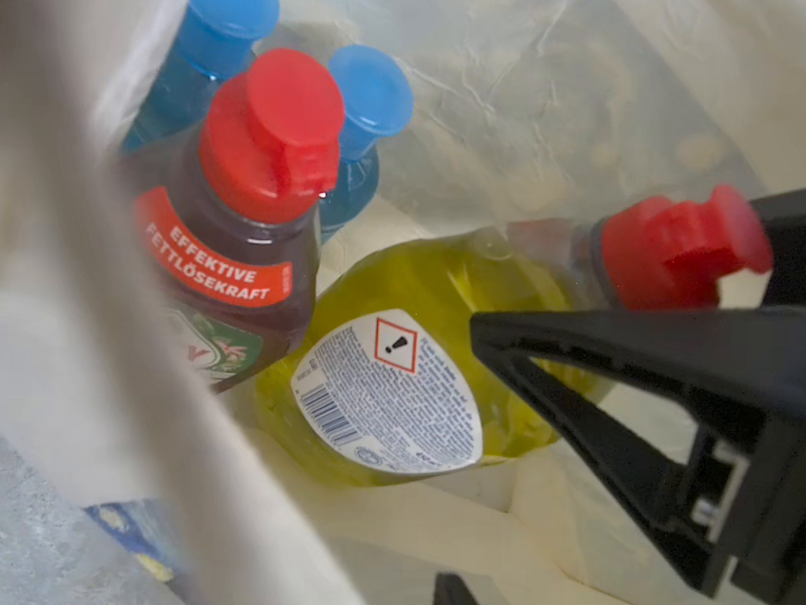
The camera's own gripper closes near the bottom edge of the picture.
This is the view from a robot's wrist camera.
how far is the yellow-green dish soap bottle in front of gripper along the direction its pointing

~87 millimeters

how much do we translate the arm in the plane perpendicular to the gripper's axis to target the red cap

Left 13 millimeters, up 69 millimeters

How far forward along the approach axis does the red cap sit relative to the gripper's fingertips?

~41 millimeters

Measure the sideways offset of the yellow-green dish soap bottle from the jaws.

Right 23 millimeters

